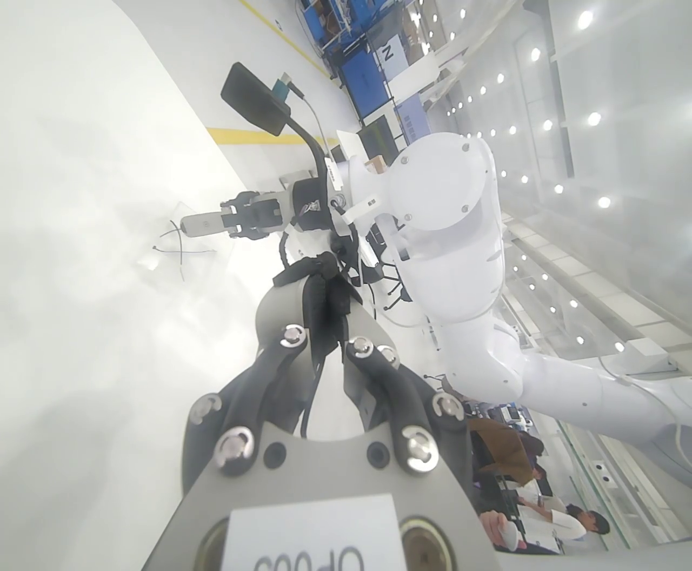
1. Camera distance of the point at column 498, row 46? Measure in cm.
About 476.4 centimeters
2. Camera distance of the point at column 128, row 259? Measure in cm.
About 28.7 centimeters
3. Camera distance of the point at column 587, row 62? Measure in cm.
About 357.2 centimeters
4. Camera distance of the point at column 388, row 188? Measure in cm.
About 20.1 centimeters
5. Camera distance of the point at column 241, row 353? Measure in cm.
About 37.6 centimeters
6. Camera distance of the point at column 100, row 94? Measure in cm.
About 32.1 centimeters
